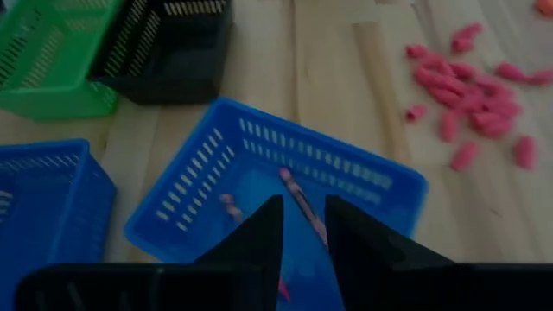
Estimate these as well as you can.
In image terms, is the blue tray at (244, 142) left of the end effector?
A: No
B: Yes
B
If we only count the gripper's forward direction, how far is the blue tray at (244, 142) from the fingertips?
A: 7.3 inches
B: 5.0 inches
B
